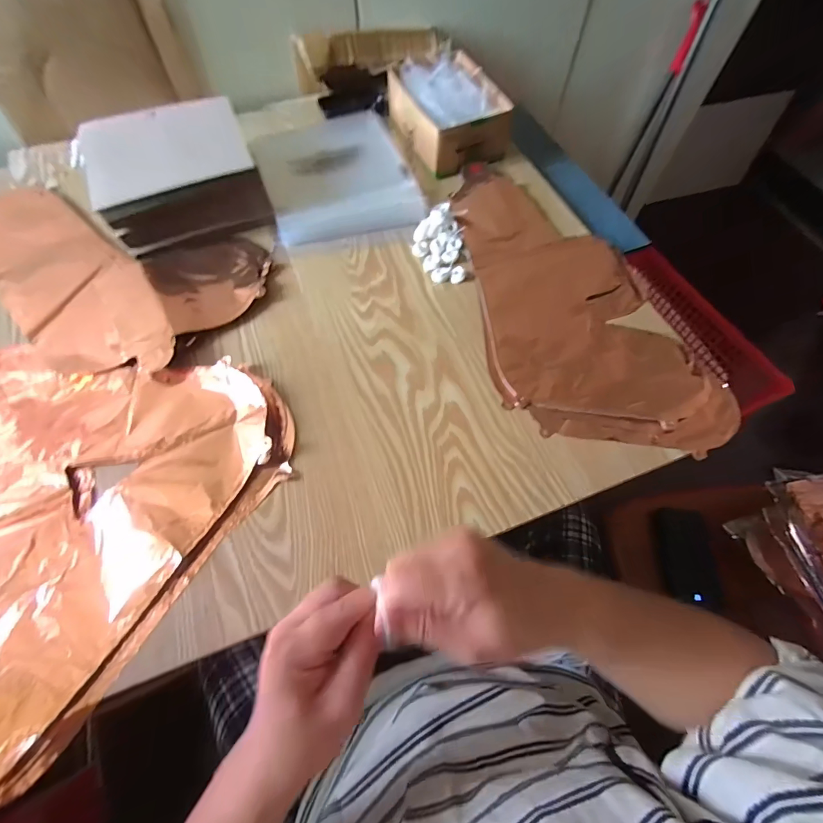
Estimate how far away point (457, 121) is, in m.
0.568
